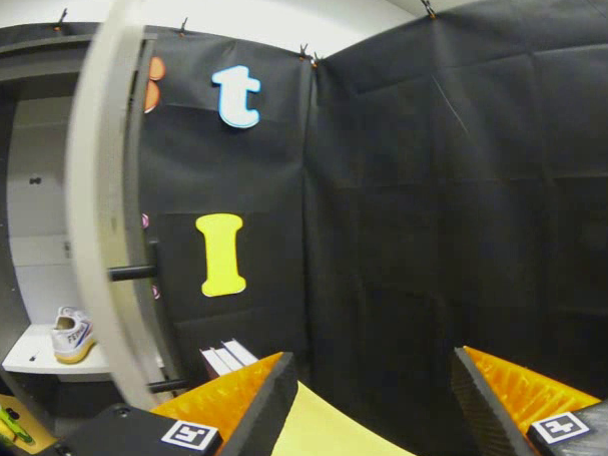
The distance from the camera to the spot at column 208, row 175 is 106.1 cm.
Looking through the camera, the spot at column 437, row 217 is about 81.0 cm away.
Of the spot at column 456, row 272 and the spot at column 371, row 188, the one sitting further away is the spot at column 371, row 188.
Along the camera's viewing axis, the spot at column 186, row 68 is 98.1 cm out.
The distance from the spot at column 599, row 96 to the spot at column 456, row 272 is 60.7 cm.
